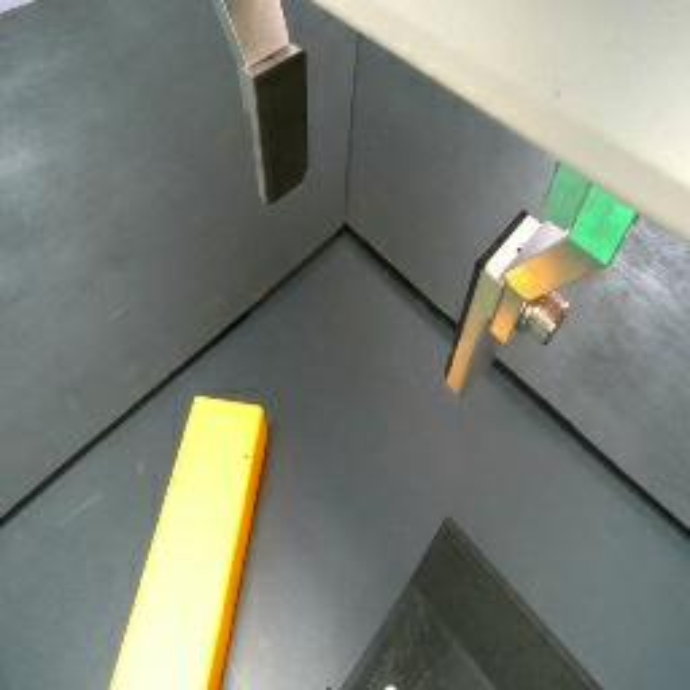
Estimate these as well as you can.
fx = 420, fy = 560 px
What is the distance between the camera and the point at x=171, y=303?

32.7 cm

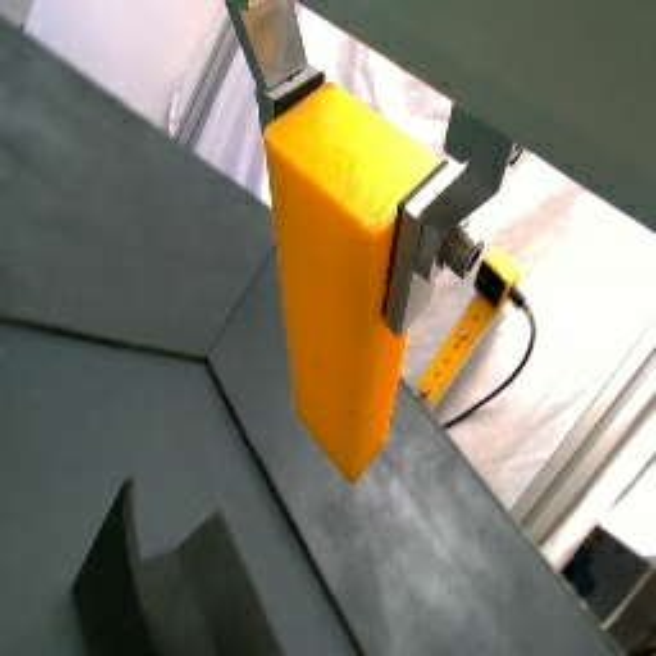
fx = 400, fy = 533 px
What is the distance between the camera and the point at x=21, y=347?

35.9 cm

